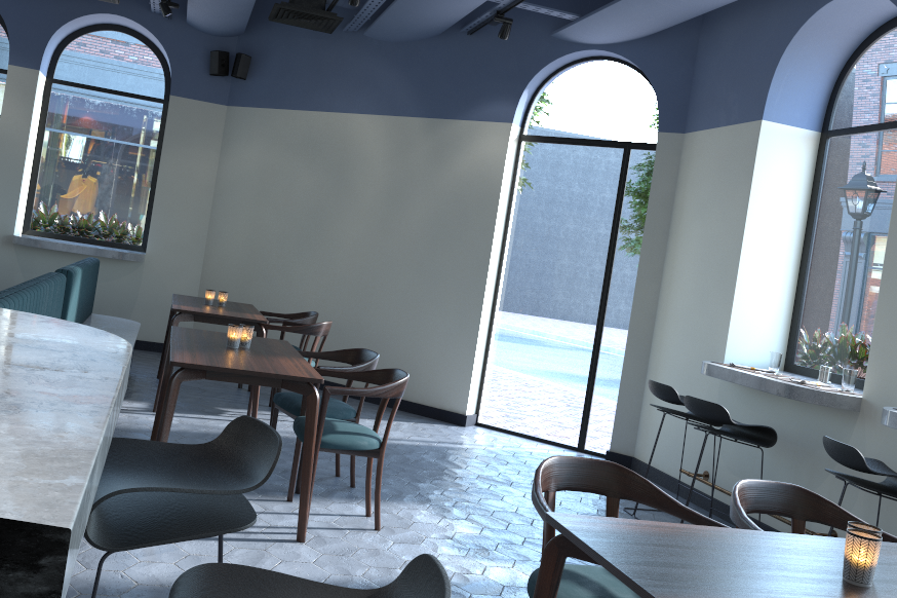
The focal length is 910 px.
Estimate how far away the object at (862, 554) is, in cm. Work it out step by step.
Edge pixels: (867, 524), (857, 586)
Real size: about 15.2 cm
Size in the image = sqrt((867 - 857)^2 + (586 - 524)^2) = 63 px
Depth = focal length * real size / size in the image = 910 * 15.2 / 63 = 219.6 cm
